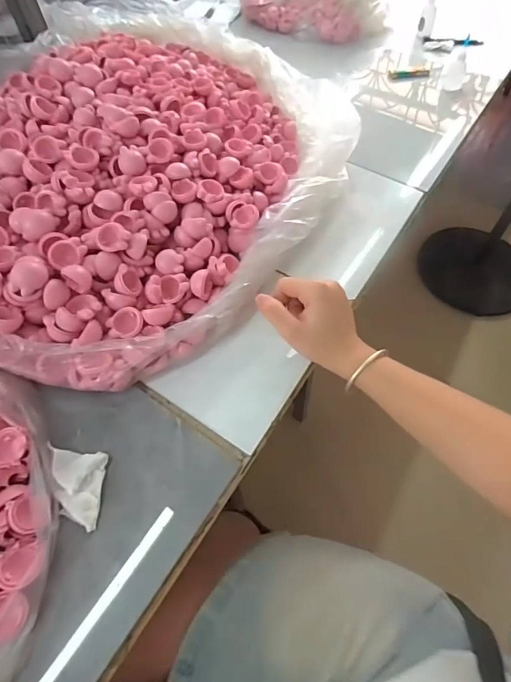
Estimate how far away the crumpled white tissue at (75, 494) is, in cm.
33.4
